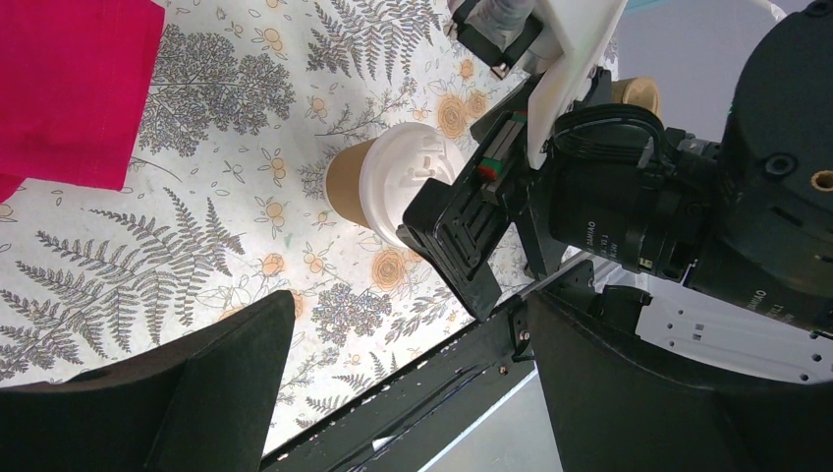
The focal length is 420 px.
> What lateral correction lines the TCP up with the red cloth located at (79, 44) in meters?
0.193 left
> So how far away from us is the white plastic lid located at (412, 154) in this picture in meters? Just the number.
0.289
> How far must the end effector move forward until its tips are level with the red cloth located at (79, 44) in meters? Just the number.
0.158
